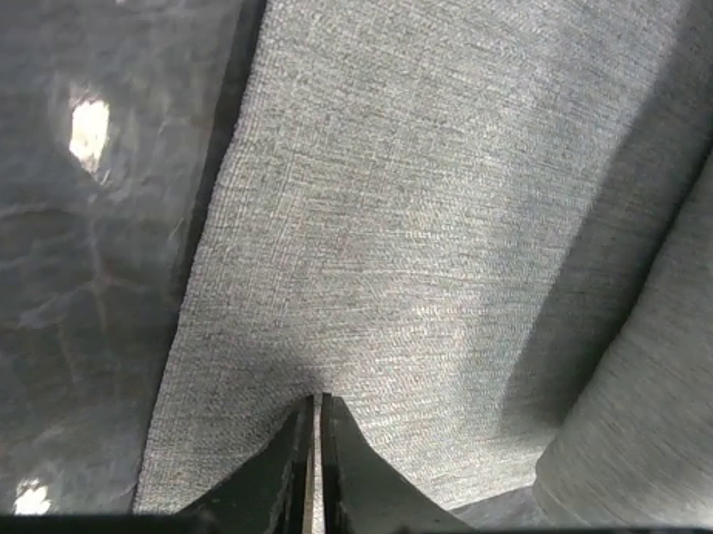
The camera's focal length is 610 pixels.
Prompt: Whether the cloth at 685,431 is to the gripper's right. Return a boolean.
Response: true

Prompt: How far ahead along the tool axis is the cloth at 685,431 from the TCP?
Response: approx. 1.1 cm

